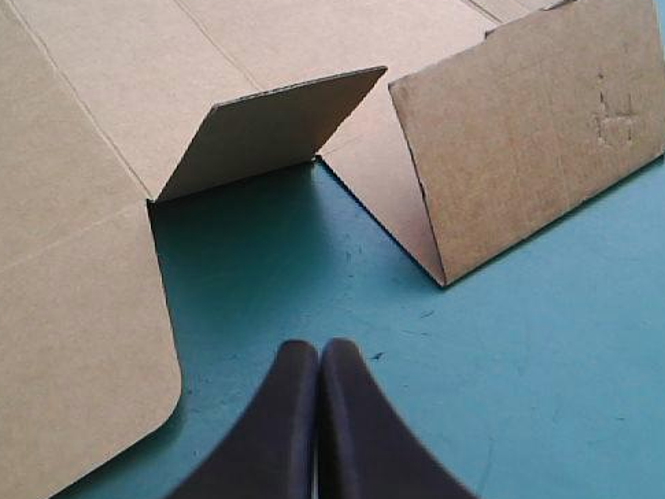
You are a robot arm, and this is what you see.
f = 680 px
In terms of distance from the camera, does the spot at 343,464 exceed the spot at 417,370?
no
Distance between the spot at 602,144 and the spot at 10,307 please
29.6 centimeters
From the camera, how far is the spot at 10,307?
28.5 centimeters
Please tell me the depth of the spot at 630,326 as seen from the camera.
31.9 centimeters
